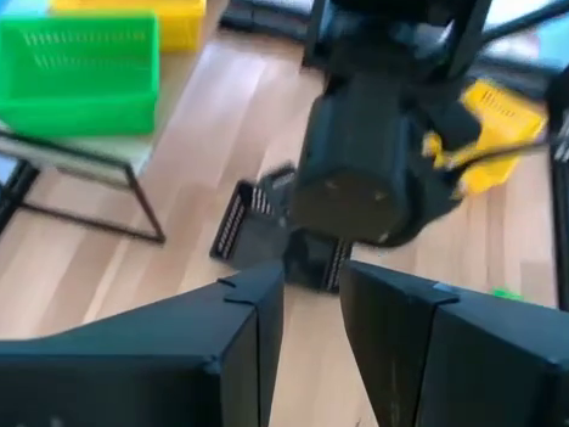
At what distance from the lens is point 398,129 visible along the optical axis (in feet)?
0.628

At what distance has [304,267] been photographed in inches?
20.21

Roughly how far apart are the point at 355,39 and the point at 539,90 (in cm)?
66.1

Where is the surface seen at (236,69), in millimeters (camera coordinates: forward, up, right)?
(655, 240, -81)

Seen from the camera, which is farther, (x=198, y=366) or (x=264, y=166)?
(x=264, y=166)

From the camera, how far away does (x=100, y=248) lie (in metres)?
0.494

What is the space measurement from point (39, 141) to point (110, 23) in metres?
0.136

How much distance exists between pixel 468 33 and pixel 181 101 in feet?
1.623

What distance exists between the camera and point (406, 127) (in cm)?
19.7

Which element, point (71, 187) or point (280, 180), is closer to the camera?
point (280, 180)

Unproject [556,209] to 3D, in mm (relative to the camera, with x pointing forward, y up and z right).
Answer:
(611, 6, 418)

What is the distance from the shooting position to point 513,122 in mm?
611

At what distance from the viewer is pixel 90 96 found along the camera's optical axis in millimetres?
395

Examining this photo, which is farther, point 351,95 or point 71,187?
point 71,187

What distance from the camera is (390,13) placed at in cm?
19.8

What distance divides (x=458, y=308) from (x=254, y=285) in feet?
0.134

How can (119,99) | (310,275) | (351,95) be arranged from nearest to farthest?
1. (351,95)
2. (119,99)
3. (310,275)

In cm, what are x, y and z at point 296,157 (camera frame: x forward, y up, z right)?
(58.8, 8.3, 1.6)

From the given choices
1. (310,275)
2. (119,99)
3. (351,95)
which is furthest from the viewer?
(310,275)

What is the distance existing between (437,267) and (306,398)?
0.248 meters

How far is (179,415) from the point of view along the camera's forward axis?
3.6 centimetres

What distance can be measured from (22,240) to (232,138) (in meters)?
0.312

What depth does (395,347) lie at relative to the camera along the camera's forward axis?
7.4 centimetres
